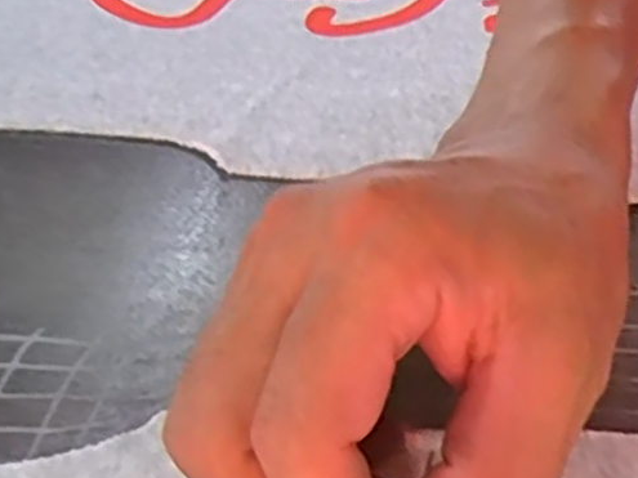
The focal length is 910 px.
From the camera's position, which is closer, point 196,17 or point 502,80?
point 502,80

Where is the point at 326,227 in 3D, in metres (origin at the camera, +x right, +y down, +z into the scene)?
(0.002, -0.003, 0.187)

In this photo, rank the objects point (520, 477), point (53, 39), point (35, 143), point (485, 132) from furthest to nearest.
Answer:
point (53, 39) → point (35, 143) → point (485, 132) → point (520, 477)

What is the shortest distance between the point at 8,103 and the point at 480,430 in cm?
23.9

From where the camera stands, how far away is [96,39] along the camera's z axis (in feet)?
1.281

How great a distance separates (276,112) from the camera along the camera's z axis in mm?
346

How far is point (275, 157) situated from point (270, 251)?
12.9 centimetres

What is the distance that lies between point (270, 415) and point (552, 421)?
0.058m

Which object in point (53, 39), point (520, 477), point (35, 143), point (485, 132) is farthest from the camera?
point (53, 39)

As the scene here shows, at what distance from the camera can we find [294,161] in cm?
32.0

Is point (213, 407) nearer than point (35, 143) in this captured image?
Yes

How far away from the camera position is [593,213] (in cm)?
21.1

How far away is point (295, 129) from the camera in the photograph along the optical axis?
0.336m

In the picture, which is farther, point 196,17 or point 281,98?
point 196,17

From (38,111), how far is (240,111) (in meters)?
0.075

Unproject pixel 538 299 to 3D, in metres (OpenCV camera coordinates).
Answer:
(0.046, 0.013, 0.190)

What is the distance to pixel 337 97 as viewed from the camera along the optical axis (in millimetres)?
354

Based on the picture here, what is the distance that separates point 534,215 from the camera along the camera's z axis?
19.9 centimetres

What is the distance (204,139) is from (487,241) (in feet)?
0.541

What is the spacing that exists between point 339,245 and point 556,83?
0.332ft

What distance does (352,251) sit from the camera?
0.178m

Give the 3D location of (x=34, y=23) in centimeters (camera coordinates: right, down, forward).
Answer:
(-12.5, -9.5, 39.9)

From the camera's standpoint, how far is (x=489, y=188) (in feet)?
0.647
